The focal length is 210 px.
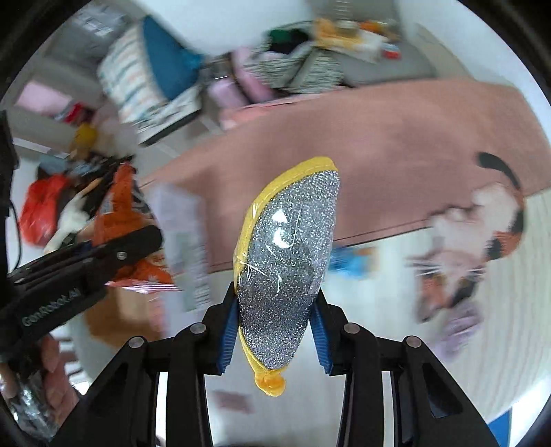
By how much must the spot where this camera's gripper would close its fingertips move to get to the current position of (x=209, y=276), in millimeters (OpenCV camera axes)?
(-106, 35, 202)

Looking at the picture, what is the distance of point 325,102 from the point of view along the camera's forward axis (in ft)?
0.954

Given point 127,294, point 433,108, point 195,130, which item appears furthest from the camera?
point 195,130

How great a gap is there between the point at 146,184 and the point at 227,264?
29.5 centimetres

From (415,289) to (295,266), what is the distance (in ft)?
0.751

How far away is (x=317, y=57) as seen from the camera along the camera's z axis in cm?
63.8

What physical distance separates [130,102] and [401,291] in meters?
1.300

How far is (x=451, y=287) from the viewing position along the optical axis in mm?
204

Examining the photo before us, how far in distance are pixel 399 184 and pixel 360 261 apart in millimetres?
118

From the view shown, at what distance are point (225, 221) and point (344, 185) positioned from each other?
7.40 inches

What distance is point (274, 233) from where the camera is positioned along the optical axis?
0.296ft

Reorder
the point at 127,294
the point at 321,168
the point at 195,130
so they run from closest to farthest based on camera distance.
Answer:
the point at 321,168
the point at 127,294
the point at 195,130

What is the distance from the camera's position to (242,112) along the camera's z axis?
81.1 cm

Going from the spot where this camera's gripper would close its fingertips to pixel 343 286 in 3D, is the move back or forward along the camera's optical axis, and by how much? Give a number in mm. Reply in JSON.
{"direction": "forward", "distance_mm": 130}

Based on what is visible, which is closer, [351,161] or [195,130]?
[351,161]

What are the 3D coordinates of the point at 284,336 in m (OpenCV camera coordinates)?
(0.006, 0.052, 0.098)

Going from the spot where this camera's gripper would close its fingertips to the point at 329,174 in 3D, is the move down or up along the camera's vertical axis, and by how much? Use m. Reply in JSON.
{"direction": "up", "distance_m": 0.062}

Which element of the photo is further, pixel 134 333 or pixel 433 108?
pixel 134 333

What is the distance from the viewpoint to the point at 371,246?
0.252 m

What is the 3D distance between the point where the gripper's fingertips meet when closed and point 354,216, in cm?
18.0

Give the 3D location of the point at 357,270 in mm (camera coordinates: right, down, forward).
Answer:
(105, 47, 248)

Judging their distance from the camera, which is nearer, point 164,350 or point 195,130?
point 164,350

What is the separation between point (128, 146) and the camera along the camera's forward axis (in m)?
1.778

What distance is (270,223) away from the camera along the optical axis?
0.298ft

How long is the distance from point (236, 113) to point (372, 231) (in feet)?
2.695

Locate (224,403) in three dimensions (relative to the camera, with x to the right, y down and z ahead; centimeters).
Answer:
(-9.4, 32.5, 30.2)

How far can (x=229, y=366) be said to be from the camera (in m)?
0.305
